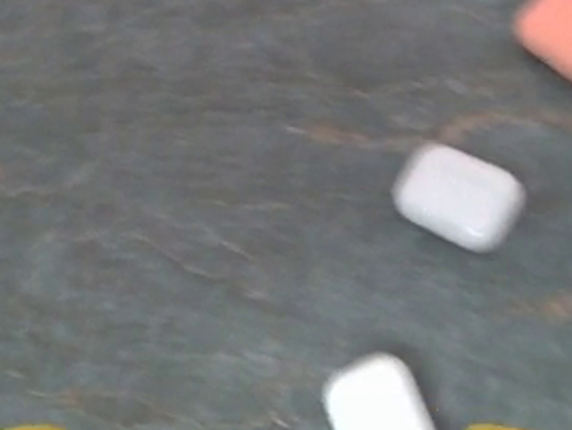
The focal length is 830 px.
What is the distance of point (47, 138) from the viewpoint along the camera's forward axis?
56.2 cm

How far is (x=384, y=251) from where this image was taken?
44.4cm

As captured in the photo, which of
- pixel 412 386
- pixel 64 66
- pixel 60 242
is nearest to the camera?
pixel 412 386

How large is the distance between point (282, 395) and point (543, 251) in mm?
149

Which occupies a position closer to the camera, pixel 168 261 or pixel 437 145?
pixel 437 145

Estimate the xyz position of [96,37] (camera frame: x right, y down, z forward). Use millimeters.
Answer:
(-137, -128, 586)

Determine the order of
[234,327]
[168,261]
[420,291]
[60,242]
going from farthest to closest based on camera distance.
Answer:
[60,242] > [168,261] > [234,327] > [420,291]

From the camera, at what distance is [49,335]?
19.51 inches

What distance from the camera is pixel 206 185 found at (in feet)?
1.639

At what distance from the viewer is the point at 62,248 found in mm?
518

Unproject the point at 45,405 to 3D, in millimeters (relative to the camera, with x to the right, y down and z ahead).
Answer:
(-138, 108, 478)

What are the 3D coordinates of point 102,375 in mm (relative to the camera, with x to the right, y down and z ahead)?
(-104, 90, 472)

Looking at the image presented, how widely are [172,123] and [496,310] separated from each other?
0.773 feet

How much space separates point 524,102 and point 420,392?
16.5 cm

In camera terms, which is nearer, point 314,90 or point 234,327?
point 234,327

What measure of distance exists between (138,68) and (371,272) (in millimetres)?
227

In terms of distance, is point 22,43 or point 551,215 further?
point 22,43

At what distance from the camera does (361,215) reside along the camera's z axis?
45.7 cm

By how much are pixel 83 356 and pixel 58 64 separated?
0.223 metres

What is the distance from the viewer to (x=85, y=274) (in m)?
0.504

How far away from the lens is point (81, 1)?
60.7 cm

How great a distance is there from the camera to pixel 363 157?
47.0cm
